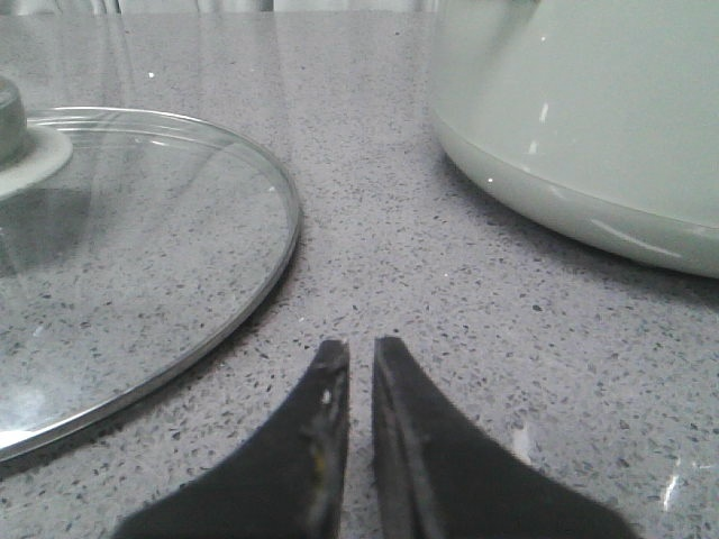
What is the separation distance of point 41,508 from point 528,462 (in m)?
0.13

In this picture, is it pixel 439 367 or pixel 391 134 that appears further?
pixel 391 134

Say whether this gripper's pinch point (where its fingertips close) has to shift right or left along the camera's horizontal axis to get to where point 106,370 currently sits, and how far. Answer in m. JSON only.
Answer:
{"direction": "left", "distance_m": 0.080}

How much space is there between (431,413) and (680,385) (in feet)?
0.42

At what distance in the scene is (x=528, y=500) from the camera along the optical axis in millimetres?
61

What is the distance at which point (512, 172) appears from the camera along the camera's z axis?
0.689 ft

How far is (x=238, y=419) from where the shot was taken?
0.16 m

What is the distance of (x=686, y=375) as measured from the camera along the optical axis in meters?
0.18

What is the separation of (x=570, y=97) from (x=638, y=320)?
0.274 feet

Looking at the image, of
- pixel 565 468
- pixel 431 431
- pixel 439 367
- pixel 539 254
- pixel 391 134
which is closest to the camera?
pixel 431 431

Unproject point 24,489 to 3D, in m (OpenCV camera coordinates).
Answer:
(-0.086, 0.062, 0.143)

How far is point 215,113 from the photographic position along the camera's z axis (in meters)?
0.35

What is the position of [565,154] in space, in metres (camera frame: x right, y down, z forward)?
(0.070, -0.032, 0.189)

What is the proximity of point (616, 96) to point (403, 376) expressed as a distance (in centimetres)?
12.2

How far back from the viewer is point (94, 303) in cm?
20.1

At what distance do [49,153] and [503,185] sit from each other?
0.589ft

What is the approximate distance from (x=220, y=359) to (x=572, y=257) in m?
0.15

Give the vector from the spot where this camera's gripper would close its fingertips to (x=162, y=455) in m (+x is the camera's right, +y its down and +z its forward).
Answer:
(-0.053, 0.024, 0.035)

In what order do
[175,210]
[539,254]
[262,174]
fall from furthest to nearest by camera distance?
1. [262,174]
2. [175,210]
3. [539,254]

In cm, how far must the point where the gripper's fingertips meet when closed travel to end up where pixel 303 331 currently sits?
7.8

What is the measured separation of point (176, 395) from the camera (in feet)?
0.55

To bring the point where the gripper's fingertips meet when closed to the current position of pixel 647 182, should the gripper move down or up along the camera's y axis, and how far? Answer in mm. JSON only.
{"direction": "up", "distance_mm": 53}

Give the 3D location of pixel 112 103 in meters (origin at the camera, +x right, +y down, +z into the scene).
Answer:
(-0.161, -0.093, 0.364)

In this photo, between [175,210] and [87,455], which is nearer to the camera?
[87,455]

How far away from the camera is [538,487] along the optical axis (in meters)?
0.07

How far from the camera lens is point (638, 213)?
180 mm

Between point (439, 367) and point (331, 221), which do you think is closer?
point (439, 367)
